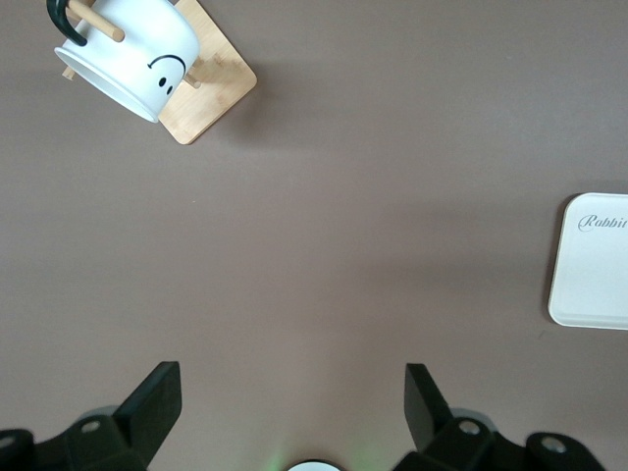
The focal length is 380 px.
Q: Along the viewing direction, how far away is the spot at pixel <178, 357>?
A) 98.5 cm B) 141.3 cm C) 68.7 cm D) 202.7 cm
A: C) 68.7 cm
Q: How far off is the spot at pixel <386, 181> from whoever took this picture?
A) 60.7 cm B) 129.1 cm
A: A) 60.7 cm
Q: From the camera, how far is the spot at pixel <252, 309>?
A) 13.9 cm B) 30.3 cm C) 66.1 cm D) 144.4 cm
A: C) 66.1 cm
